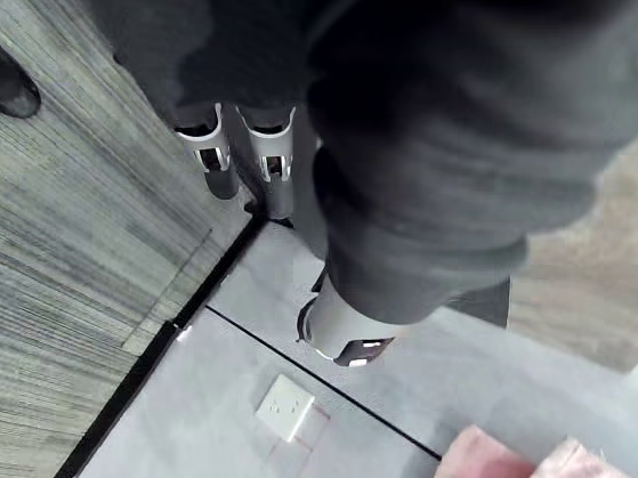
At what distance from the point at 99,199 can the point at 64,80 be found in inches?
7.32

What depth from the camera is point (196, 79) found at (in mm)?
87

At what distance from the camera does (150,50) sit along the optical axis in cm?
7.9

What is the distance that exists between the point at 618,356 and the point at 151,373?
2.505ft

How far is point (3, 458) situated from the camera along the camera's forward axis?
59.5 centimetres

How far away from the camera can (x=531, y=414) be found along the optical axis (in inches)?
16.52

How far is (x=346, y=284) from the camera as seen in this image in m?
0.088

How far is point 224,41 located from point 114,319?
29.74 inches

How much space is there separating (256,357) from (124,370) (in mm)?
335

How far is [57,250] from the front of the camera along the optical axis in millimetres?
587

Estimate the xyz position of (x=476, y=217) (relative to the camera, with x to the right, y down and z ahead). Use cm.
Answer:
(2.9, -0.4, 6.3)

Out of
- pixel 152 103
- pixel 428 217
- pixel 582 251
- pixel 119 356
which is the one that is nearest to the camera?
pixel 428 217

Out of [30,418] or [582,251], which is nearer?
[582,251]

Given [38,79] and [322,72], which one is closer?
[322,72]

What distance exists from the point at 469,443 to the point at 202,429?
42.7 centimetres

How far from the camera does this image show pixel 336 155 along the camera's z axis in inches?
2.74

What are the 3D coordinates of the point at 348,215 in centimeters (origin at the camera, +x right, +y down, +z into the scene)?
(0.6, -0.5, 7.3)

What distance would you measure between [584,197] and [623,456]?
1.598ft

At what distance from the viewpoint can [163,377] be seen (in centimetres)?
67.1

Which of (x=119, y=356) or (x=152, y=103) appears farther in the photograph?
(x=119, y=356)

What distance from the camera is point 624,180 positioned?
25.5cm

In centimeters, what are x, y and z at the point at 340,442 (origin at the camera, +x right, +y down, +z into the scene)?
(3.2, 29.4, 48.7)

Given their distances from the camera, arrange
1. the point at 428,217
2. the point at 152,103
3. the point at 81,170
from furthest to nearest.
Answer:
the point at 81,170 → the point at 152,103 → the point at 428,217
